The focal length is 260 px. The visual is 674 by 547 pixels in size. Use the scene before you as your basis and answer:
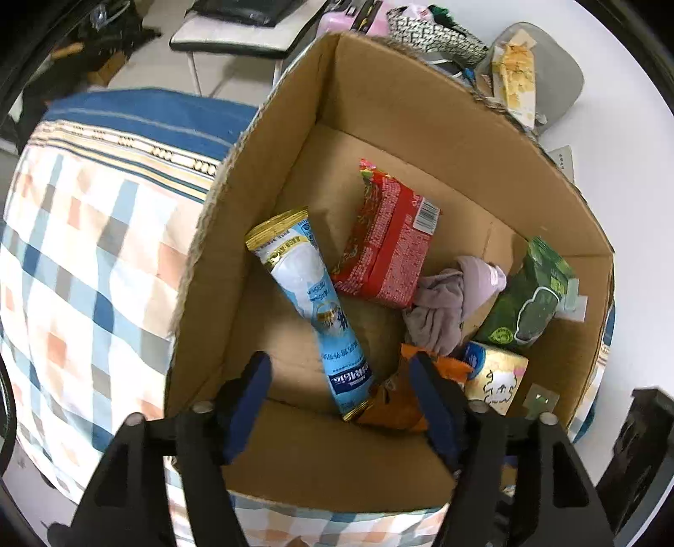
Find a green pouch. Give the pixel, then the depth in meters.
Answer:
[530,306], 0.196 meters

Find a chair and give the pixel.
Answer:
[235, 28]

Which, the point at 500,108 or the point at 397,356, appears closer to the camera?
the point at 500,108

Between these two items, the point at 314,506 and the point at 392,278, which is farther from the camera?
the point at 392,278

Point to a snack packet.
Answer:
(518, 71)

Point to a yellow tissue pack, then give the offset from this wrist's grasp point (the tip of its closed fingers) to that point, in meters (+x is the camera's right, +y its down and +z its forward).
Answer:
(497, 378), offset (0.144, 0.049, 0.059)

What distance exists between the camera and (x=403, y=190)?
18.2 centimetres

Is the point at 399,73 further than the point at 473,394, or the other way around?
the point at 473,394

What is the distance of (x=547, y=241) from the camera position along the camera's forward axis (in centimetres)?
22.3

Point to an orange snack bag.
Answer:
(396, 404)

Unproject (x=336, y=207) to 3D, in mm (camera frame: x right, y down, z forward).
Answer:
(-1, -63, 202)

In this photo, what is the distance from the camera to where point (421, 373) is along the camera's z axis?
3.91 inches

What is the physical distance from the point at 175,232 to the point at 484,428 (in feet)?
0.745

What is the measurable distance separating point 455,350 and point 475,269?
83 mm

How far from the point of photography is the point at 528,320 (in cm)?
19.9

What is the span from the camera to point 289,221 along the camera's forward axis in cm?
14.0

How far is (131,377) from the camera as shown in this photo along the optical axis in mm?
169

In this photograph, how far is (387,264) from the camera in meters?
0.183

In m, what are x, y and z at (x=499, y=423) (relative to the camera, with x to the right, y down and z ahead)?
(0.051, 0.044, 0.062)

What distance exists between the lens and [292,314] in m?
0.198

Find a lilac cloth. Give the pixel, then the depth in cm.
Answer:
[446, 303], 19.1 cm

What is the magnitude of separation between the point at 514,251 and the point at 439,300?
14.6 centimetres

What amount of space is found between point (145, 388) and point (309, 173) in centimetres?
23.9
